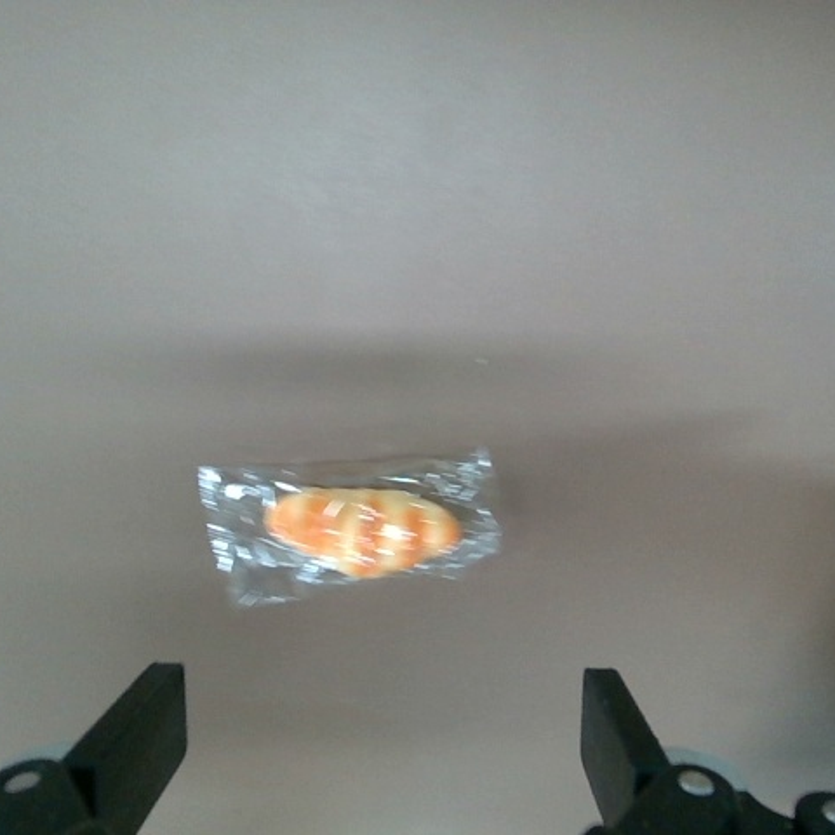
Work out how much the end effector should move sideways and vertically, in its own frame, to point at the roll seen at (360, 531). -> Left by 32 mm / down by 67 mm
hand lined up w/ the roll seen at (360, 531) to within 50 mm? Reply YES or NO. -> NO
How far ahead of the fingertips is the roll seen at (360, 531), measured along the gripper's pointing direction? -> About 289 mm
